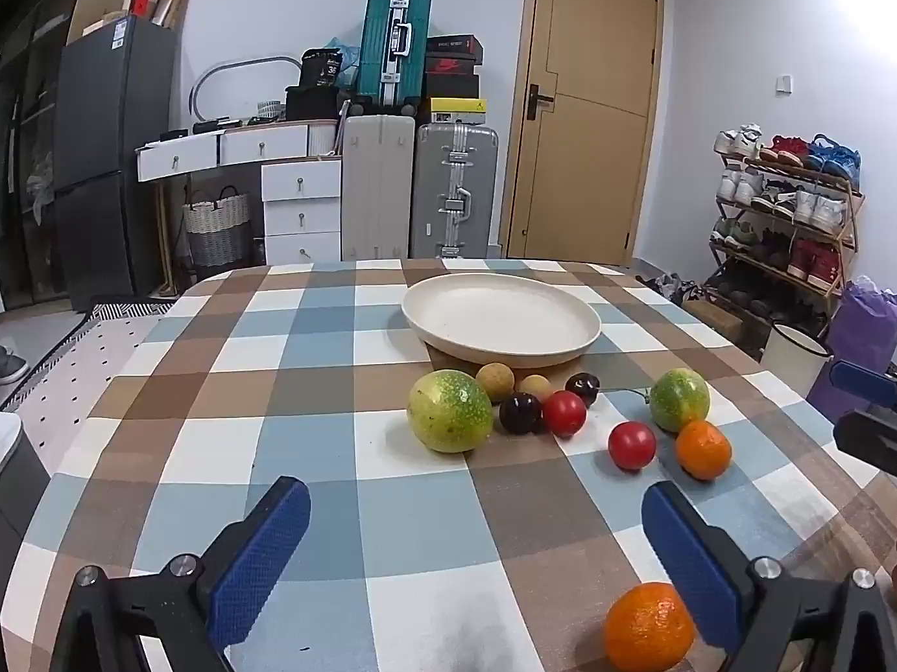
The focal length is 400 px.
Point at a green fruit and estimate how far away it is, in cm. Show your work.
Position in the image: (447, 407)
Endpoints: (423, 377), (474, 446)
Size in the image = sqrt((474 - 423)^2 + (446 - 377)^2) = 86 px
True size ≈ 5.6 cm
Distance from the camera = focal length * true size / size in the image = 400 * 5.6 / 86 = 26.0 cm
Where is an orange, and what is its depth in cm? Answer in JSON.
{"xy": [649, 630], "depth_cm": 13.0}
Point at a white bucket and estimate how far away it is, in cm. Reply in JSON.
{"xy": [794, 358], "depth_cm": 111.3}
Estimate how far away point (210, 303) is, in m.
0.464
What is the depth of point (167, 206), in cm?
160.0
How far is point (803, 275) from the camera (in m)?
1.247
